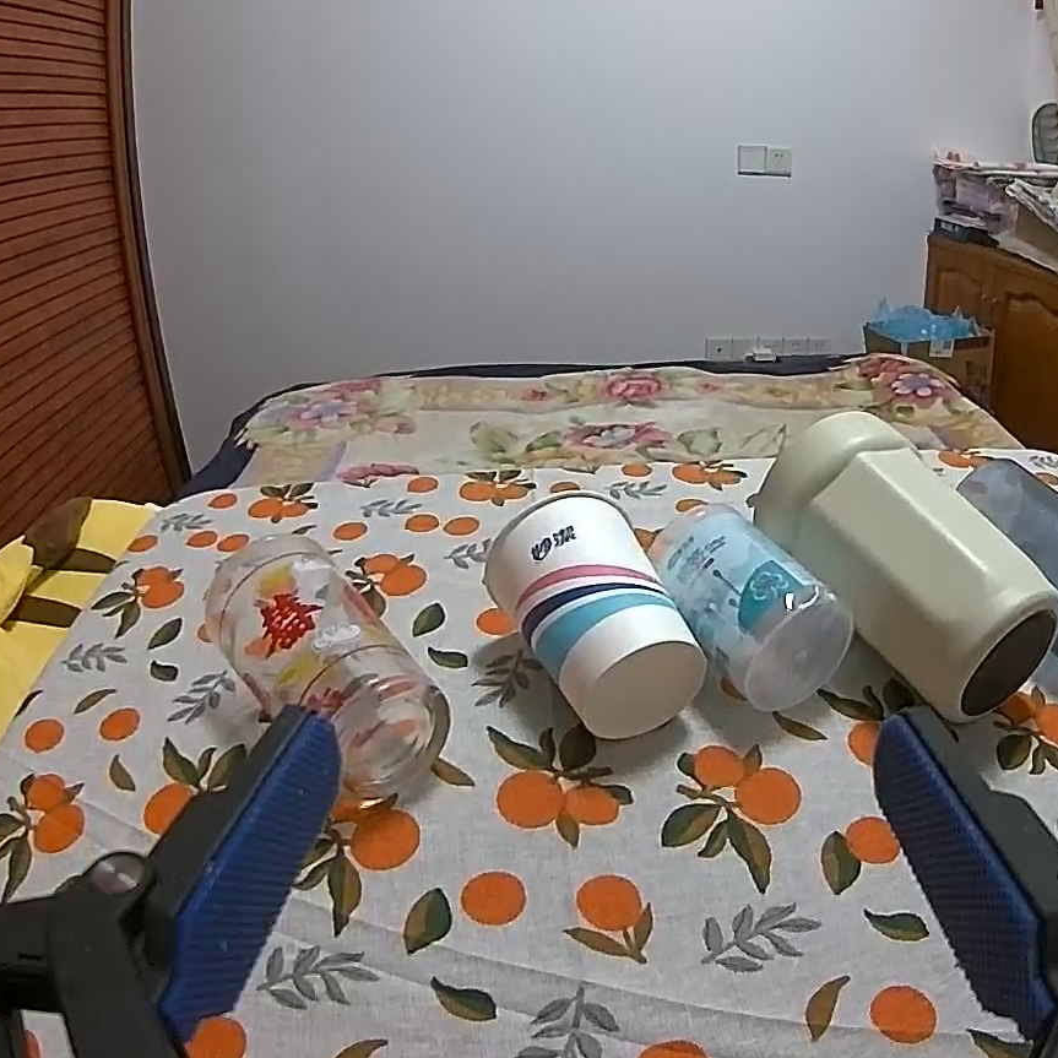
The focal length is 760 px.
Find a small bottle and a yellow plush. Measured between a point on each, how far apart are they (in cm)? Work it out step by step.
Small bottle: at (769, 623), depth ≈ 27.2 cm
Yellow plush: at (47, 578), depth ≈ 50.8 cm
Offset across the image ≈ 53.7 cm
Depth offset = 50.8 - 27.2 = 23.6 cm
Total distance = √(offset across the image² + depth offset²) = √(53.7² + 23.6²) = 58.7 cm
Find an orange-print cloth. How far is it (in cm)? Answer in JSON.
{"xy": [564, 1004], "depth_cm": 18.3}
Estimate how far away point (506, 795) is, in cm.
25.7
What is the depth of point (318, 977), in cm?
18.3
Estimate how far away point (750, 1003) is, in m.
0.18
